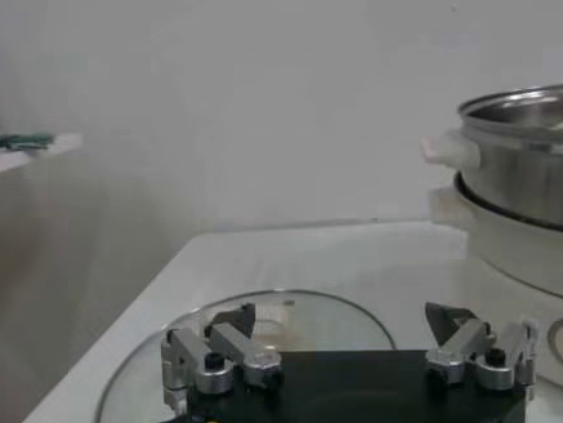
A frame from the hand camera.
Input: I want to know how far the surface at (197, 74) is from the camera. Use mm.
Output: 702
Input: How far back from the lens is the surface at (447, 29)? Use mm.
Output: 602
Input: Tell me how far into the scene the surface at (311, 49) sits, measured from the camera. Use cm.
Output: 65.2
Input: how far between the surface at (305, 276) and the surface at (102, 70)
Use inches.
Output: 19.2
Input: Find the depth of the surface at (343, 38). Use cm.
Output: 63.8
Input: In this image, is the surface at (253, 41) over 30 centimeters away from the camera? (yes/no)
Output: Yes.
